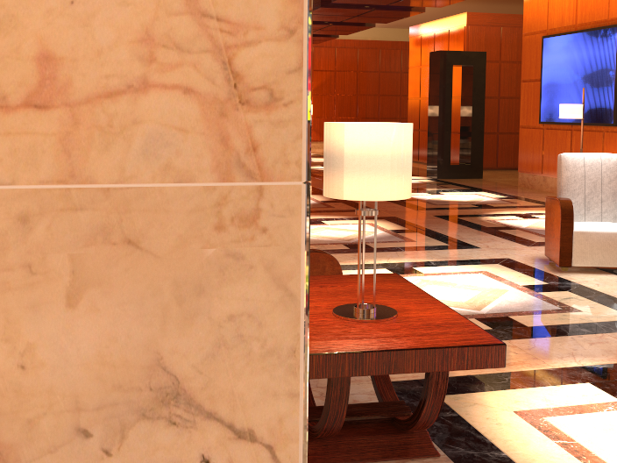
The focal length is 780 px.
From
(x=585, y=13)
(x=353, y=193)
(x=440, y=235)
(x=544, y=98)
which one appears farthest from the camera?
(x=544, y=98)

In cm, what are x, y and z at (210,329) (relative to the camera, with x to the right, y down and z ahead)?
(-16, 16, 129)

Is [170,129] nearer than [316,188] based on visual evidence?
Yes

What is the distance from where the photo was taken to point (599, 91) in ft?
37.4

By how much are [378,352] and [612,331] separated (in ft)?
9.02

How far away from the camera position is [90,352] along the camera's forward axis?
1250 mm

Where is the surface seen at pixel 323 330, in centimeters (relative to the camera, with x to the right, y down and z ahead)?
(5, 35, 280)

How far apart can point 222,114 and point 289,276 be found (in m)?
0.29

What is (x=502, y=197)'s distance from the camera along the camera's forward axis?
12042 mm

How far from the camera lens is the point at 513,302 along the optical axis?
17.9 ft

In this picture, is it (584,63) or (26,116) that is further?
(584,63)

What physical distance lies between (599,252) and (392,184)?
4208mm

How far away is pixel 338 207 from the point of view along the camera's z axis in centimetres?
1061

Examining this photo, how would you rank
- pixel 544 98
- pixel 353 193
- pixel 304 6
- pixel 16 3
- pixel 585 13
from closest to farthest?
pixel 16 3, pixel 304 6, pixel 353 193, pixel 585 13, pixel 544 98

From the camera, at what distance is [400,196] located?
2837 mm

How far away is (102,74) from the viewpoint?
3.89 ft

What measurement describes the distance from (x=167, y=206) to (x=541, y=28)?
1280 centimetres

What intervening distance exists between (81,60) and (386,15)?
1528cm

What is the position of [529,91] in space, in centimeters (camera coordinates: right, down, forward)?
(382, -241, 1332)

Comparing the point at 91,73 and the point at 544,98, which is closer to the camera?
the point at 91,73

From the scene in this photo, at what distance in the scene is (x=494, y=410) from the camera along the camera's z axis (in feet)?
11.5

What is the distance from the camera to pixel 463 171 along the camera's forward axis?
15302mm

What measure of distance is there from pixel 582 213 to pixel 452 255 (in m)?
1.19
